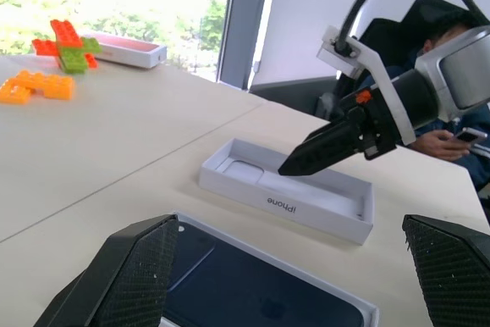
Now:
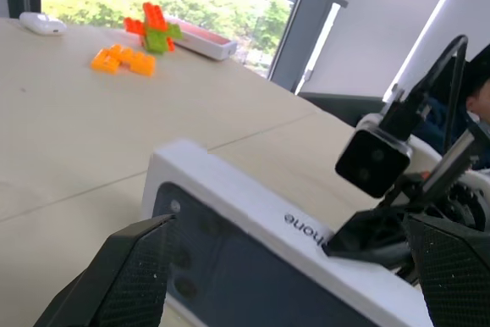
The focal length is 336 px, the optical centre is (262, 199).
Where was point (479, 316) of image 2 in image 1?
on the gripper
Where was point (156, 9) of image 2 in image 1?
[66, 25]
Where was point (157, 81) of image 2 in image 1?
[79, 103]
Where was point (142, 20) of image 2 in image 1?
[54, 40]
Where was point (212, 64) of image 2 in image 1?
[144, 74]
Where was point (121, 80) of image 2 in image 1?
[34, 109]
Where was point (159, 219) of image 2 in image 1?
on the gripper
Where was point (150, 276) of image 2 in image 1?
on the gripper
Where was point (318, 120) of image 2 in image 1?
[265, 112]
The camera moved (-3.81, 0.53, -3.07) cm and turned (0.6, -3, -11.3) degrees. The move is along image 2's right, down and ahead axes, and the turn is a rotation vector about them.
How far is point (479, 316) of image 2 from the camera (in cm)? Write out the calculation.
Same point in image 1: it moves with the camera, so can't triangulate
Estimated depth ≈ 6.8 cm
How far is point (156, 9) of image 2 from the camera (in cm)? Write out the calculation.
Same point in image 1: (66, 25)
Lens distortion: too large to triangulate
Estimated depth ≈ 54.1 cm
